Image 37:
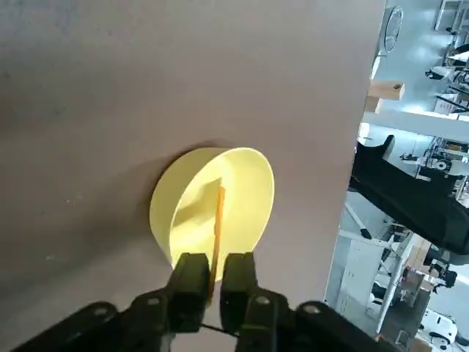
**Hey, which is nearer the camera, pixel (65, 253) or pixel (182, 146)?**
Pixel (65, 253)

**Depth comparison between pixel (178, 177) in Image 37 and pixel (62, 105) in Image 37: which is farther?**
Pixel (178, 177) in Image 37

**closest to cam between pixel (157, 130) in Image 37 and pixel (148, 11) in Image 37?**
Pixel (148, 11) in Image 37

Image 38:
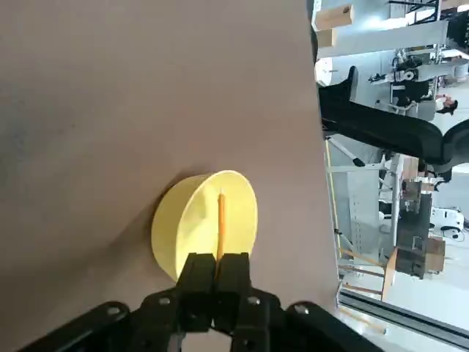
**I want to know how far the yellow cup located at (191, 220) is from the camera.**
About 0.28 meters

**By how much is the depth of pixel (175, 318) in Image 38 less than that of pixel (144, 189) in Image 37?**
0.12 meters

